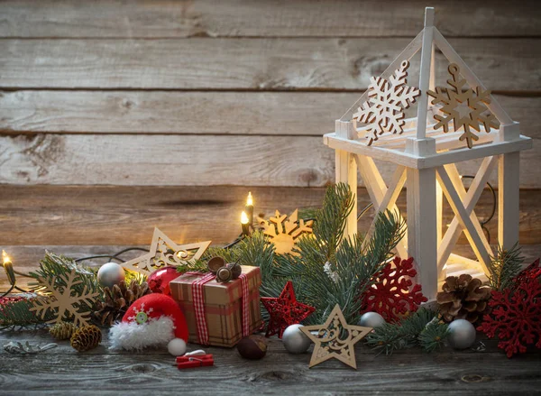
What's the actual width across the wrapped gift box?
approx. 88 mm
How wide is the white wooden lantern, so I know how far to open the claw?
approx. 212 mm
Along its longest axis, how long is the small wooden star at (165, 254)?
approx. 105 mm
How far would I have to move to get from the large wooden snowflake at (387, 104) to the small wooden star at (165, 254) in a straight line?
approx. 323 mm
